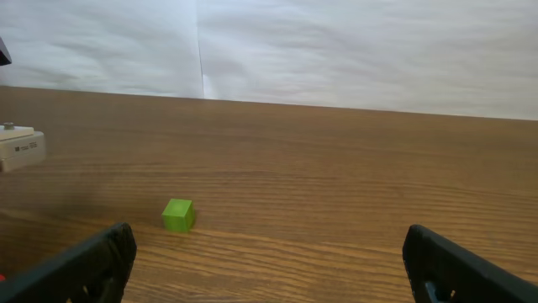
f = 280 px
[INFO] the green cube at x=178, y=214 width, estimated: 0.036 meters
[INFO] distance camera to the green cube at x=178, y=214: 0.308 meters
